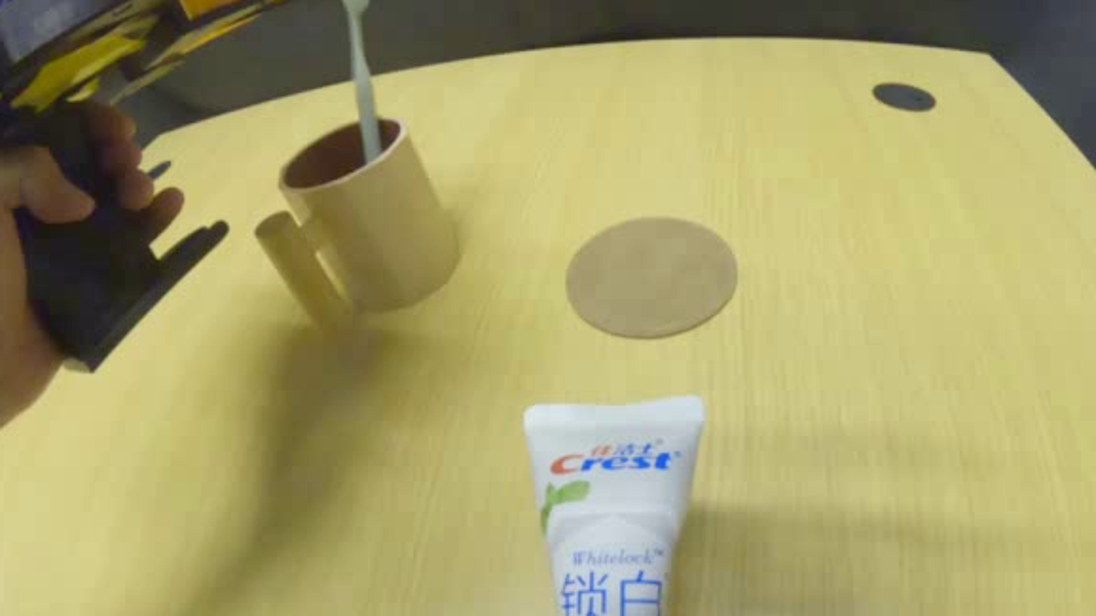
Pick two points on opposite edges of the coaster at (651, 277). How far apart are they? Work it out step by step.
Real span ≈ 9.9 cm
Edge pixels: (566, 277), (738, 277)
Span in pixels = 738 − 566 = 172 px
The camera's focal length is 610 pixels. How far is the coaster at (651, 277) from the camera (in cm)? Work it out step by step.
Depth = focal length × real span / span in pixels = 610 × 9.9 / 172 = 35.1 cm
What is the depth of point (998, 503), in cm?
23.2
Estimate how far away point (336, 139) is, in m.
0.314
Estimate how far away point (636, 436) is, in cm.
16.6
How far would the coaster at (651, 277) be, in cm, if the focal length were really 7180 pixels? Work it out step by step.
Depth = focal length × real span / span in pixels = 7180 × 9.9 / 172 = 413.3 cm
